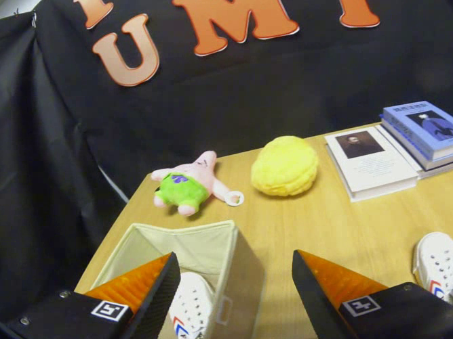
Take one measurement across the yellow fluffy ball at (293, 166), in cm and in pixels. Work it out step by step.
Physical size ≈ 14.7 cm
Edge pixels: (251, 166), (318, 166)
Size in pixels = 318 - 251 = 67 px
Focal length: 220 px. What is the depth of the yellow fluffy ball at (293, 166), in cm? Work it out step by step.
Distance = focal length · physical size / size in pixels = 220 · 14.7 / 67 = 48.3 cm
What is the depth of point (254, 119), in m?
0.774
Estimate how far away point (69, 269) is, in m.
0.695
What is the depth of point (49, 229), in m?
0.667
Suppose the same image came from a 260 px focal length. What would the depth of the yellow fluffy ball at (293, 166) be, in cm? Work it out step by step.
Distance = focal length · physical size / size in pixels = 260 · 14.7 / 67 = 57.0 cm
